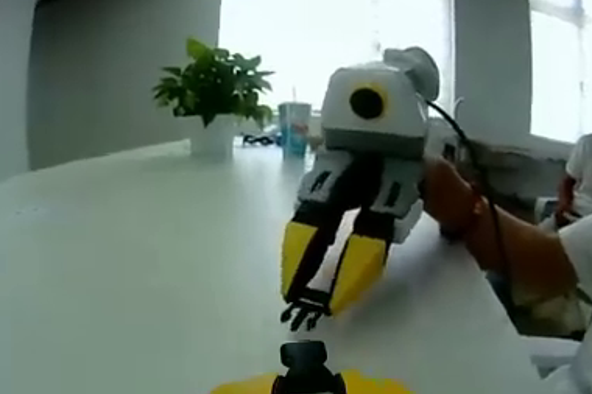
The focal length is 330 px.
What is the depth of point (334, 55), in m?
2.11
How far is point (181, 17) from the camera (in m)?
2.09
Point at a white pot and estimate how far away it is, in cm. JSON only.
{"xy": [211, 140], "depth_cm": 92.1}
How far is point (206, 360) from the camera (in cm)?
15.5
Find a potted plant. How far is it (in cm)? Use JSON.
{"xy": [220, 86], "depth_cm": 83.5}
